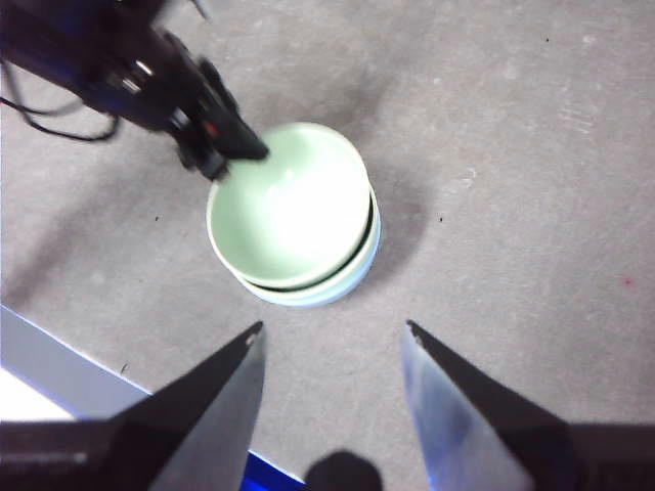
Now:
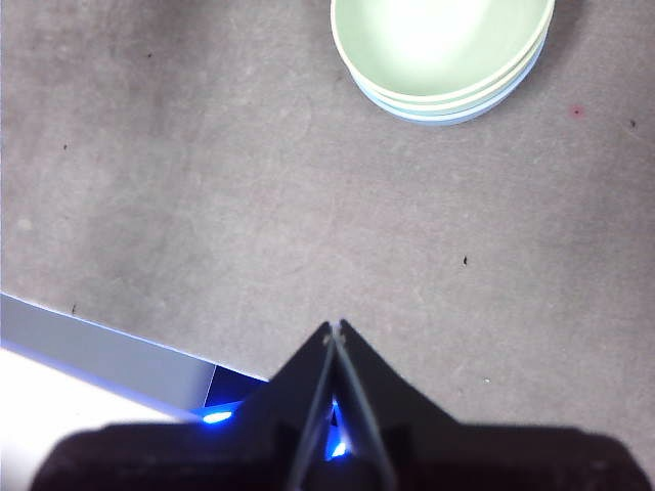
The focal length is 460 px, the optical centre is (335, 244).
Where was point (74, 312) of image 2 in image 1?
[123, 372]
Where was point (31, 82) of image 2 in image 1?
[140, 159]
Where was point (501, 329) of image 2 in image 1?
hidden
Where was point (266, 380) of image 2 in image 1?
[301, 480]
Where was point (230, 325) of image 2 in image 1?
[275, 415]
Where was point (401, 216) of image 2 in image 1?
[459, 341]
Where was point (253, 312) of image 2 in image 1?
[300, 406]
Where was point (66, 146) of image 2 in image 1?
[157, 218]
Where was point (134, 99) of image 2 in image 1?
hidden
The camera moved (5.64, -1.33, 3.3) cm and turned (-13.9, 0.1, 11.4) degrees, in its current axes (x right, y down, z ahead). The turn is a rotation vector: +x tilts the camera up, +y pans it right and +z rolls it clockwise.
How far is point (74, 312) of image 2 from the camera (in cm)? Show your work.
Same point in image 1: (123, 372)
Lens distortion: small
Without the rotation = (123, 372) rotated by (13.9, -0.1, -11.4) degrees = (149, 295)
Shift in x = 149 - 74 = 75 px
Pixels from centre = 149 - 335 = -186 px
Depth = (focal length * move right - pixels from centre * move ahead) / shift = (460 * 5.64 - (-186) * 3.3) / 75 = (2594.4 - (-613.8)) / 75 = 3208.2 / 75 = 42.8 cm
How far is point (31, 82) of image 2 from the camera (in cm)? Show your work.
Same point in image 1: (140, 159)
Lens distortion: small
Without the rotation = (140, 159) rotated by (13.9, -0.1, -11.4) degrees = (100, 81)
Shift in x = 100 - 31 = 69 px
Pixels from centre = 100 - 335 = -235 px
Depth = (focal length * move right - pixels from centre * move ahead) / shift = (460 * 5.64 - (-235) * 3.3) / 69 = (2594.4 - (-775.5)) / 69 = 3369.9 / 69 = 48.8 cm
